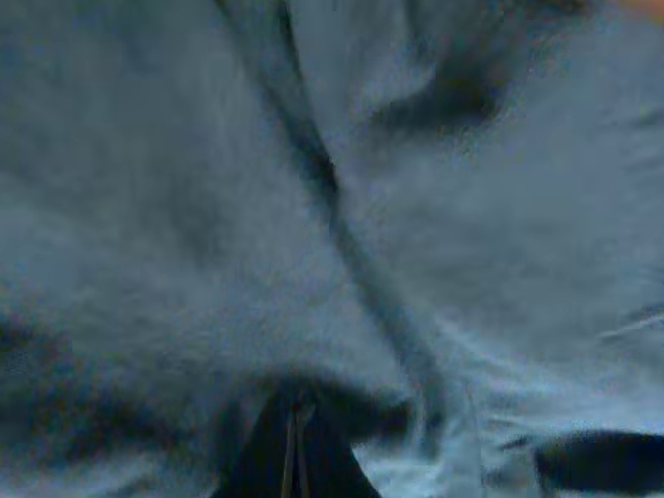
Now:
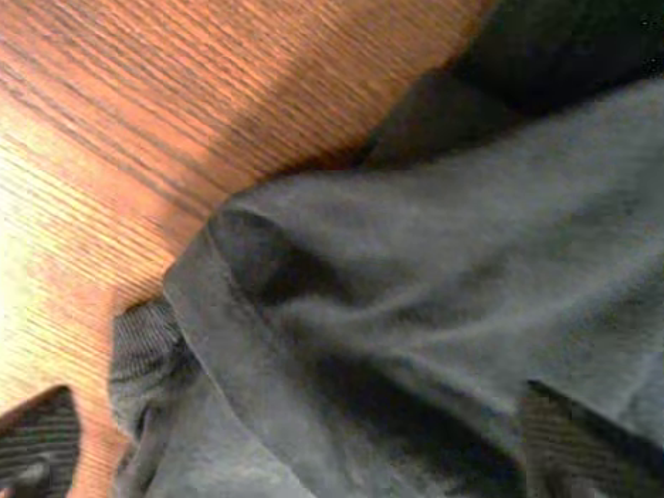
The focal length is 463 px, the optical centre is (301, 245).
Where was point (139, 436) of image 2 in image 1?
out of view
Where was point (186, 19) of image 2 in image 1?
out of view
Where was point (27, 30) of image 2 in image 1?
out of view
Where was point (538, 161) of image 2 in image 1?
out of view
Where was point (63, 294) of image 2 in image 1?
out of view
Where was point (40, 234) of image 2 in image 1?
out of view
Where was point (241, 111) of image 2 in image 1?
out of view
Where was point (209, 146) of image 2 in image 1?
out of view
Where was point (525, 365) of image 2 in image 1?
[112, 66]
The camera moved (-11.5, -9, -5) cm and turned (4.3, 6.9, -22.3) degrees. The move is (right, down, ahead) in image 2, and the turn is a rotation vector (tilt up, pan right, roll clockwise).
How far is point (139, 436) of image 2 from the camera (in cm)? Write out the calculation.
In image 1: out of view, so can't triangulate
Depth ≈ 16.2 cm
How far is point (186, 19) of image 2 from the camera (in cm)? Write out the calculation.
In image 1: out of view, so can't triangulate
Depth ≈ 12.1 cm
